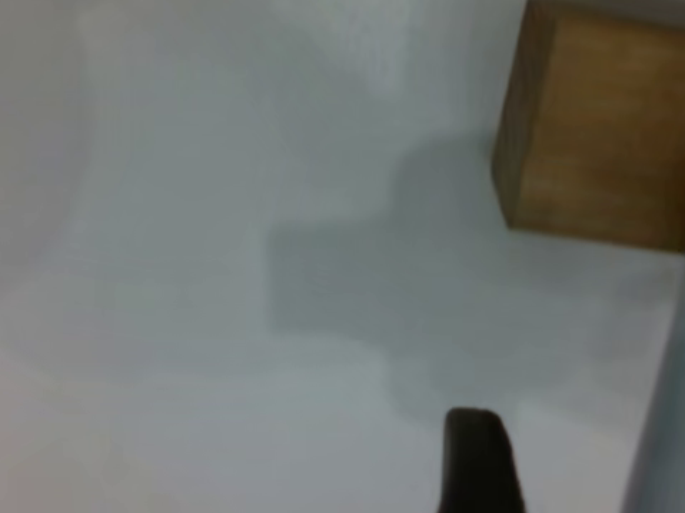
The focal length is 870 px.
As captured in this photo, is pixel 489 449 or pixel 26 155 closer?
pixel 489 449

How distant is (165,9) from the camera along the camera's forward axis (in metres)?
0.16

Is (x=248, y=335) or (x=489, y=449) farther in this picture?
(x=248, y=335)

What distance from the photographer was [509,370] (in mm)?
183

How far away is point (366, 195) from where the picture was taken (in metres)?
0.17

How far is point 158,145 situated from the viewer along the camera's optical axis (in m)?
0.17

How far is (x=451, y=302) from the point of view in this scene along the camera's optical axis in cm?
17.9

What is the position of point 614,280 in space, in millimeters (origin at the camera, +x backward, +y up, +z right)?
(-175, -5, 54)

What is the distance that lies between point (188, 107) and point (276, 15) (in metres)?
0.03

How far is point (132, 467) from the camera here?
0.654ft

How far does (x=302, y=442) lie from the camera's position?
194 millimetres

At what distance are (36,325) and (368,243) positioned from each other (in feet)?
0.24

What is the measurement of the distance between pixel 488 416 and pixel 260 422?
8.1 centimetres

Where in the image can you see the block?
(615, 126)

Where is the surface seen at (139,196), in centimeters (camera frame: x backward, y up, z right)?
(-17.6, 1.2, -4.1)

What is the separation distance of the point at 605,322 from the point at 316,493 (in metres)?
0.07

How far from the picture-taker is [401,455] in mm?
193
